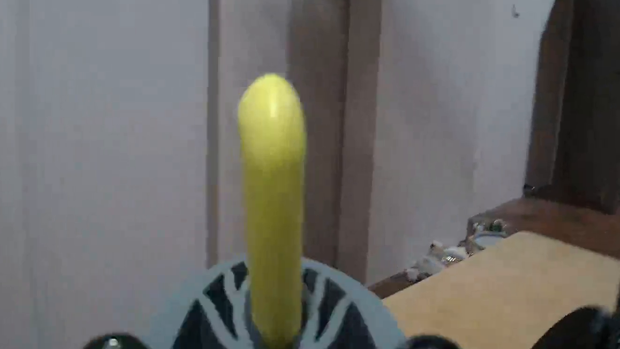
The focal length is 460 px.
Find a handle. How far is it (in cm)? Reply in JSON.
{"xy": [271, 186], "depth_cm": 7.7}
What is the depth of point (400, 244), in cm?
214.0
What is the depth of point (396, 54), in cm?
192.1
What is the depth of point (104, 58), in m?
1.186
